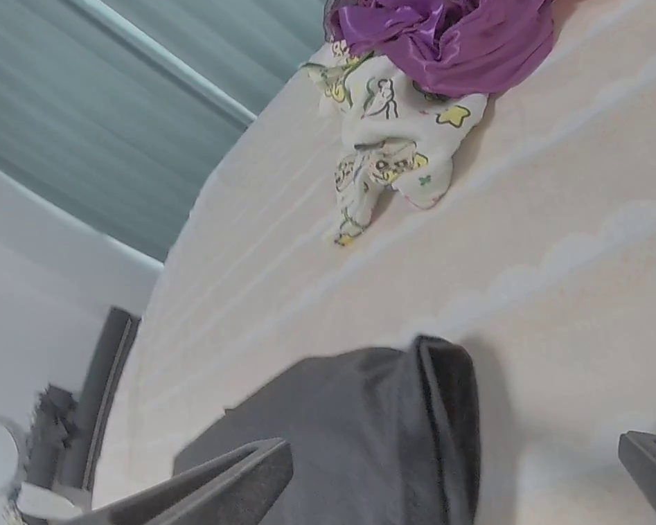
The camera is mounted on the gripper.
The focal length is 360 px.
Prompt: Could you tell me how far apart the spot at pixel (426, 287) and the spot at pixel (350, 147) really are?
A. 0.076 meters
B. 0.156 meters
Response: B.

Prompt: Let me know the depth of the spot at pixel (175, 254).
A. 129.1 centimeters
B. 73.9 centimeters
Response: A.

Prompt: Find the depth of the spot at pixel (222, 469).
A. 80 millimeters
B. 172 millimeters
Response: A.

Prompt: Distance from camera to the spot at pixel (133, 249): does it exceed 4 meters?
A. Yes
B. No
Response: B.

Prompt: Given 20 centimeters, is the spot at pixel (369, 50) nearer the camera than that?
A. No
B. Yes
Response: A.

